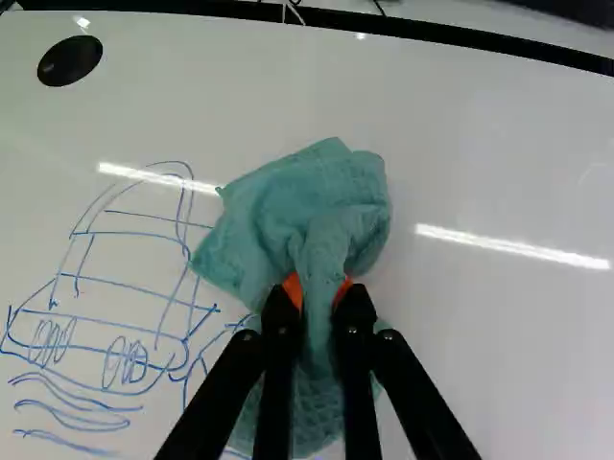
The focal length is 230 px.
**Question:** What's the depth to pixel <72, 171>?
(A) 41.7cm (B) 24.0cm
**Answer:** B

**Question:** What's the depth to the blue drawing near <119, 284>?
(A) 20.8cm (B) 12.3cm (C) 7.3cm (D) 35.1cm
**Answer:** A

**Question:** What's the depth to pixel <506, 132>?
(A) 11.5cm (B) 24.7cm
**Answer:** B

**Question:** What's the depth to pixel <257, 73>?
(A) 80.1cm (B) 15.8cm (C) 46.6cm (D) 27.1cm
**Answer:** D

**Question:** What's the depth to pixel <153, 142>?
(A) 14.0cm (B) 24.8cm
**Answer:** B

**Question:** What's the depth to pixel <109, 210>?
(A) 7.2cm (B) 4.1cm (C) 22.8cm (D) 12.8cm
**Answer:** C

